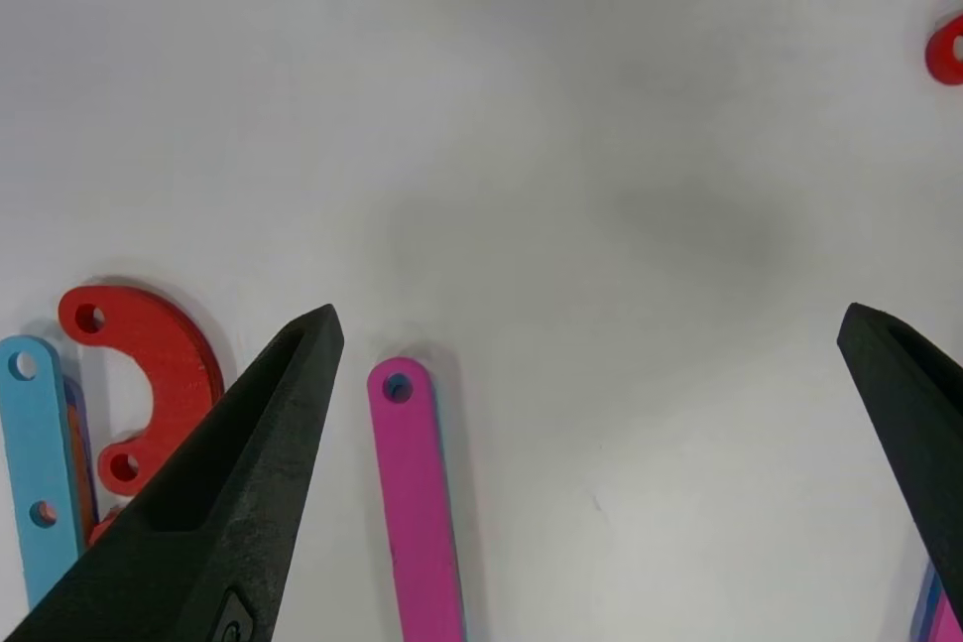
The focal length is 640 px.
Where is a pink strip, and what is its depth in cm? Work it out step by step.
Location: (402, 393)
Endpoints: (388, 533), (451, 525)
Span in the image = sqrt((451 - 388)**2 + (533 - 525)**2) = 64 px
Physical span ~ 2.1 cm
Depth = focal length * physical span / span in the image = 640 * 2.1 / 64 = 21.0 cm
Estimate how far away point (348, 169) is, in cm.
20.0
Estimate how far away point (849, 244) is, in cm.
19.7
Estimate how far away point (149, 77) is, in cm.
19.8
